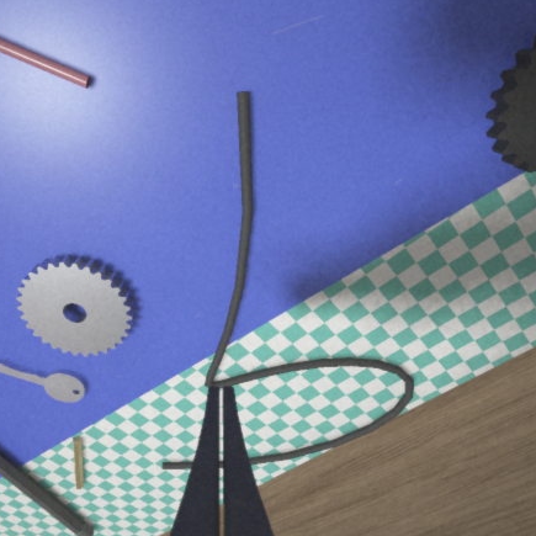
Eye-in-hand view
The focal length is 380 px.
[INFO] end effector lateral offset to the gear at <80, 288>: left by 7 centimeters
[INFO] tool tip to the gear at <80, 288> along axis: 6 centimeters
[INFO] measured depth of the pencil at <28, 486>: 27 centimeters
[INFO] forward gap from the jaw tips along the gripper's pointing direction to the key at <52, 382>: 8 centimeters
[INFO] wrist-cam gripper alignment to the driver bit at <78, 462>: left by 10 centimeters and down by 12 centimeters
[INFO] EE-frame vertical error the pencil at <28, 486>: down by 14 centimeters
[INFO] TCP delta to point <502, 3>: right by 10 centimeters, up by 13 centimeters and forward by 5 centimeters
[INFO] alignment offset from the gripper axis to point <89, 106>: left by 5 centimeters and up by 10 centimeters
